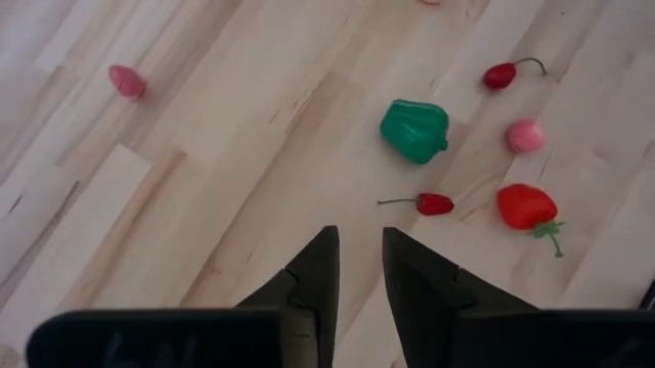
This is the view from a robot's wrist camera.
Report the depth value at the green pepper @ <415, 130>. Measure in cm.
I'd estimate 26.0 cm.
Pixel <295, 152> is less than 51 cm from camera, true?
yes
What's the distance to the cherry @ <501, 74> from the camera position? Measure in cm.
Around 28.6 cm.
Estimate how far the cherry @ <501, 74> lies from the green pepper @ <415, 130> in the physical scene. Measure in cm.
It comes to 10.2 cm.
40 cm: is the strawberry @ <524, 205> farther than that from the camera?
no
From where this photo was taken, how far away is the small red chili @ <430, 202>? Measure in cm.
I'd say 28.4 cm.
Looking at this photo, what's the depth of pixel <436, 126>? Measure in cm.
The depth is 26.0 cm.
Range to pixel <516, 67>? Measure in cm.
30.6 cm.
